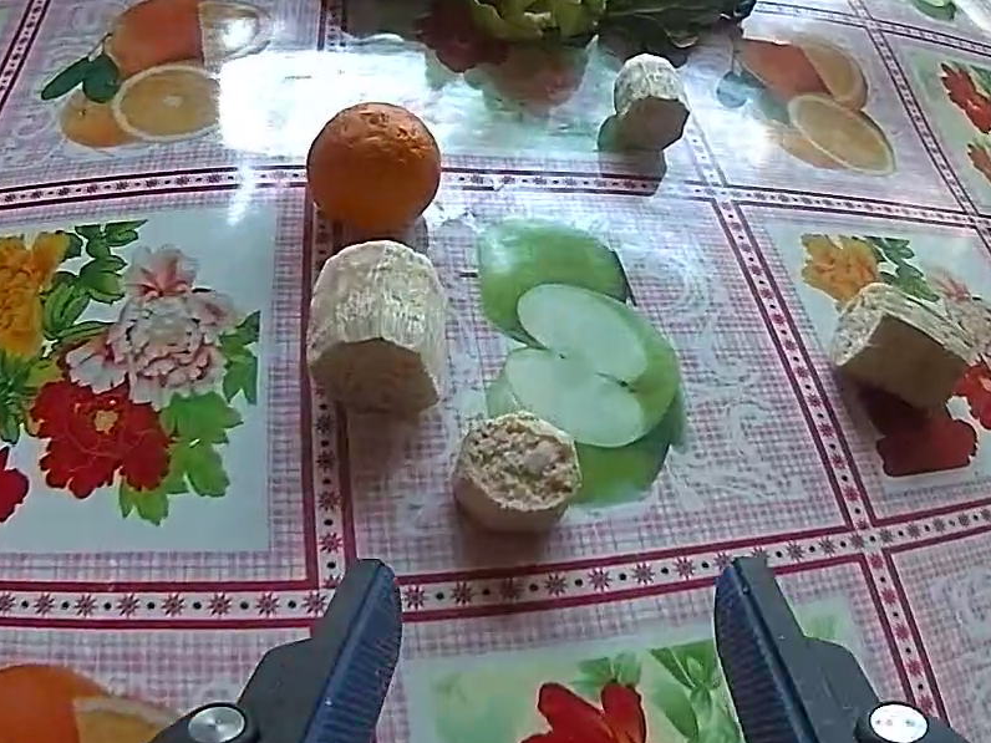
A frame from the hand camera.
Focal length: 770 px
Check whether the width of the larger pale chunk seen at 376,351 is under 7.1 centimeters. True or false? true
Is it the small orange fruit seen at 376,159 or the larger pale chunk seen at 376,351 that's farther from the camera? the small orange fruit
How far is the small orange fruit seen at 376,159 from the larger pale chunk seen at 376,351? 0.057 meters
